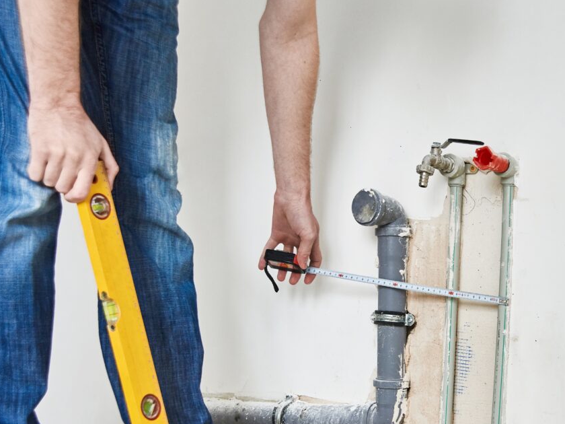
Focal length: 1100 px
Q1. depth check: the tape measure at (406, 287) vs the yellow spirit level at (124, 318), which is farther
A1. The tape measure

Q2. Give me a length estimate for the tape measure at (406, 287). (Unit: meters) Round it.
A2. Approx. 0.43 meters

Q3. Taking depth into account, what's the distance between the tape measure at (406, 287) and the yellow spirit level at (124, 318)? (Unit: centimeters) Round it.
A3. Approx. 59 centimeters

